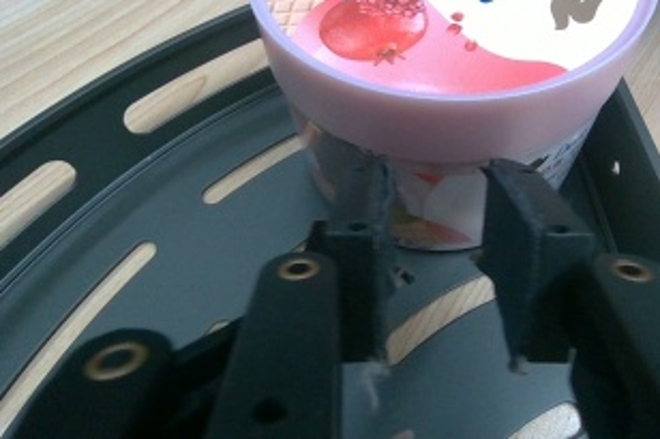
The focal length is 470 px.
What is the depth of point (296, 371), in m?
0.053
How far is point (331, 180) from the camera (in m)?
0.122
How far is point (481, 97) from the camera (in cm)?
8.9
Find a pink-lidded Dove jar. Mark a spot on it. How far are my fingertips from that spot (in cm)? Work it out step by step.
Where the fingertips would meet: pixel (434, 213), depth ~ 11.4 cm
Pink-lidded Dove jar: pixel (453, 33), depth ~ 9.8 cm
Forward = object depth - fingertip depth = 9.8 - 11.4 = -1.6 cm
Right of the fingertips ~ 0.3 cm
Down from the fingertips ~ -3.9 cm
Total distance = sqrt(forward**2 + right**2 + down**2) = sqrt((-1.6)**2 + 0.3**2 + (-3.9)**2) = 4.2 cm
